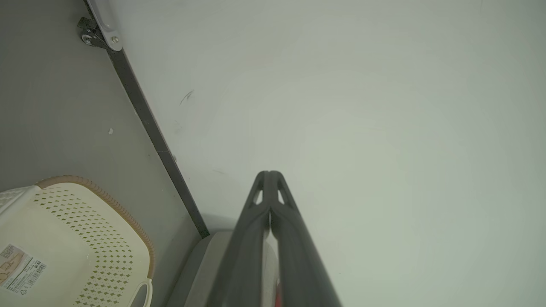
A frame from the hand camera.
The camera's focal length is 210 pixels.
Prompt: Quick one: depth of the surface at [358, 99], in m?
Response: 0.532 metres

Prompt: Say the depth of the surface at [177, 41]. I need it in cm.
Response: 49.3 centimetres

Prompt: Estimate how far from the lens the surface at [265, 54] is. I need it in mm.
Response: 494 millimetres

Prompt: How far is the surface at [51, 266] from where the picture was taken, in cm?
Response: 36.6 centimetres

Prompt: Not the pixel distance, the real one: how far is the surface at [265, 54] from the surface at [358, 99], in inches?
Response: 10.3 inches

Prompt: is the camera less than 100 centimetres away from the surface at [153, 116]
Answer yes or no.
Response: yes

